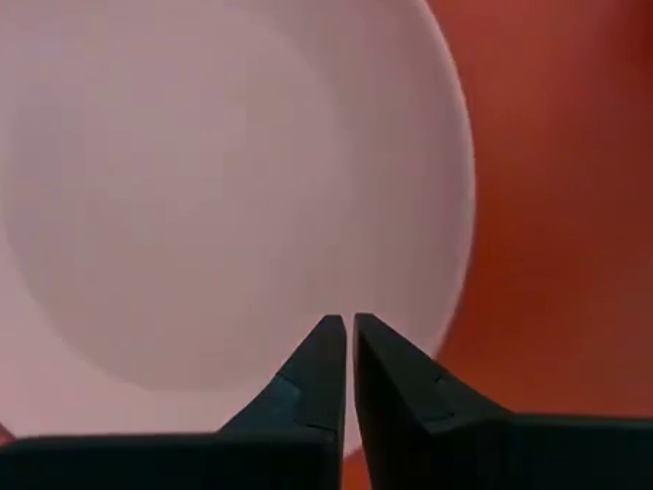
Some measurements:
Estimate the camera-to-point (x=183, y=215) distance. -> 19.1 centimetres
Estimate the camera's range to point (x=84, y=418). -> 20.9 centimetres
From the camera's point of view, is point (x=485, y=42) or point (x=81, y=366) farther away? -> Point (x=81, y=366)
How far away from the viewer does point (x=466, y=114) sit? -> 16.4 centimetres
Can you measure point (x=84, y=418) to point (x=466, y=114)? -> 20.9 centimetres
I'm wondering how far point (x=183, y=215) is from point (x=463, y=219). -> 11.0 centimetres
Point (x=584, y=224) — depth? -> 16.6 centimetres
